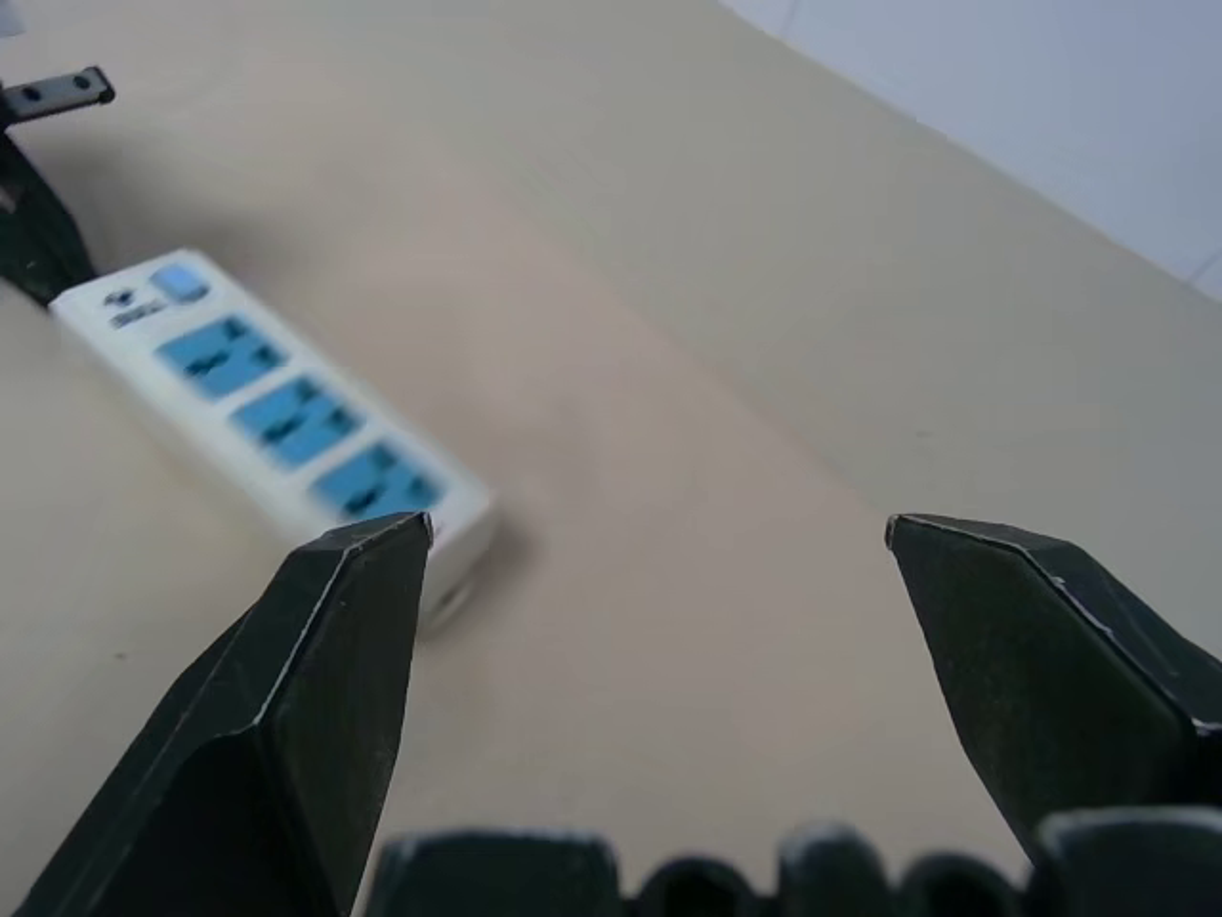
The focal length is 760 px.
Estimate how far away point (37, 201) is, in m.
0.301
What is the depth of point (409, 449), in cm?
26.8
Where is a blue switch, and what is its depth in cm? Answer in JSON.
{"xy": [176, 281], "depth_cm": 29.6}
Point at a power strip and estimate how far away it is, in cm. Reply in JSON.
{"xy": [260, 405], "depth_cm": 26.6}
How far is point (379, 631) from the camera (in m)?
0.082
